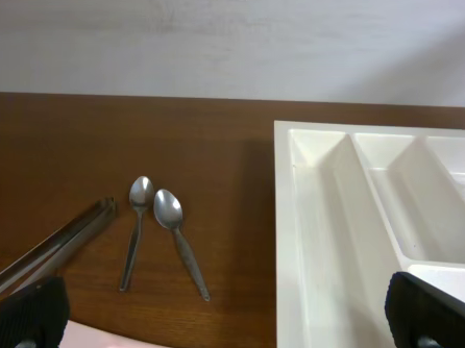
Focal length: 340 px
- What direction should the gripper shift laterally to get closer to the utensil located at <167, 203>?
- left
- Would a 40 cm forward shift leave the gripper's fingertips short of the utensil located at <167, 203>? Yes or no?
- no
